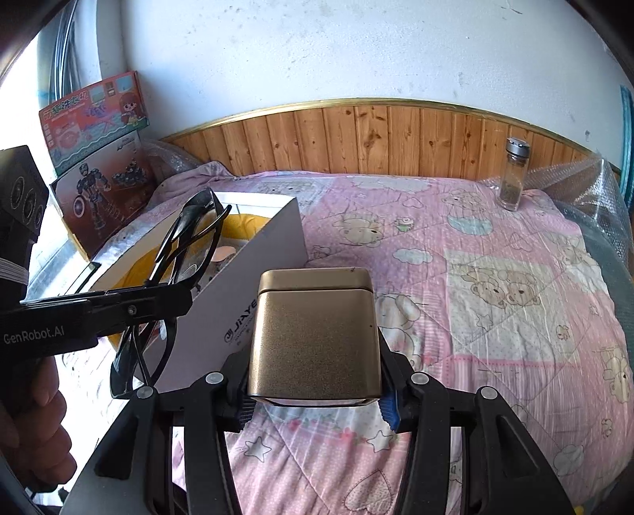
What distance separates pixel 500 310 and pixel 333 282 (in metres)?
0.323

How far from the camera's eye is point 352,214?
51.6 cm

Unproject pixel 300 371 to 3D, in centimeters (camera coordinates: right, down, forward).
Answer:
(-0.6, 3.6, 7.9)

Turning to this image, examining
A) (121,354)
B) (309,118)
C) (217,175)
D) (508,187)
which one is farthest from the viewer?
(217,175)

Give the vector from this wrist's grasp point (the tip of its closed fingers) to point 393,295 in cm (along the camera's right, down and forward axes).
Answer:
(10.9, 0.2, 20.9)

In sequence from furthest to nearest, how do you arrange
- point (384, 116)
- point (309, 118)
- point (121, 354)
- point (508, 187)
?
1. point (309, 118)
2. point (384, 116)
3. point (508, 187)
4. point (121, 354)

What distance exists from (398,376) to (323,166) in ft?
2.396

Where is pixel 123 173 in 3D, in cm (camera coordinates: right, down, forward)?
(-74.5, -36.7, 66.7)

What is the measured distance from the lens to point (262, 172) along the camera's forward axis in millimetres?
785

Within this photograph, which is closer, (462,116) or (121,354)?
(121,354)

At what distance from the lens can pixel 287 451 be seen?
199 millimetres

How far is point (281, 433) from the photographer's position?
0.701 feet

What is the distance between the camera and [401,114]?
21.15 inches

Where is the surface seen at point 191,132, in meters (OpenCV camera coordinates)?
(-0.475, -0.514, 0.728)

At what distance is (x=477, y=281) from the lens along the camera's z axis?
1.079 feet

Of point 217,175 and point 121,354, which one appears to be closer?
point 121,354

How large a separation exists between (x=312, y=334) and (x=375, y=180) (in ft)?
2.086

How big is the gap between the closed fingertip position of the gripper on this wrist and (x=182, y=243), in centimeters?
11.0

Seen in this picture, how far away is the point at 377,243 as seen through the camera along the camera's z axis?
1.418 feet

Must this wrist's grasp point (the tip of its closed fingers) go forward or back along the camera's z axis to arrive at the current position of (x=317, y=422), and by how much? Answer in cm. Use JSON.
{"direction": "forward", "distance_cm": 9.2}

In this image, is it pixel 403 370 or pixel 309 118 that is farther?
pixel 309 118

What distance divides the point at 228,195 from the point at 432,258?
370 mm

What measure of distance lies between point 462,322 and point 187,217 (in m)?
0.333

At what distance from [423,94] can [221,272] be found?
651mm

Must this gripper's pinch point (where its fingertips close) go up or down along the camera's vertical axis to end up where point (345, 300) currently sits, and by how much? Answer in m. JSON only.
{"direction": "up", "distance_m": 0.024}

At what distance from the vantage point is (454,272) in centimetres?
35.1

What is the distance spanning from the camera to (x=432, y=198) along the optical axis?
0.538 metres
